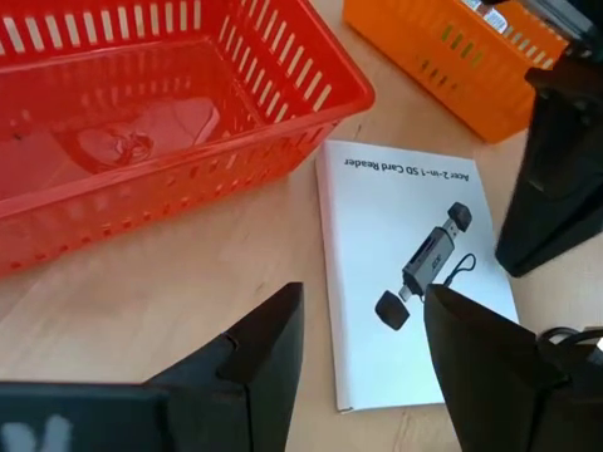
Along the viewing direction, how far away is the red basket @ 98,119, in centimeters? 17.0
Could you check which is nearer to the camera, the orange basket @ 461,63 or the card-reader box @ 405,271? card-reader box
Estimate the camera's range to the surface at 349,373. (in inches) 5.8
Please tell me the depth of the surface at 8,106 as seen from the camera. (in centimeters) 16.0
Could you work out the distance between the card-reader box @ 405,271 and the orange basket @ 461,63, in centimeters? 12.5
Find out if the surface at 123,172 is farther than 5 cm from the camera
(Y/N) Y.
